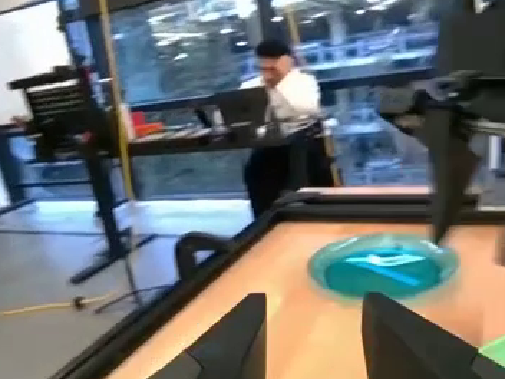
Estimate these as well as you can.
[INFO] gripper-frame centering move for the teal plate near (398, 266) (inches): right: 5.1, down: 6.2
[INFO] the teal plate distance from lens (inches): 20.2
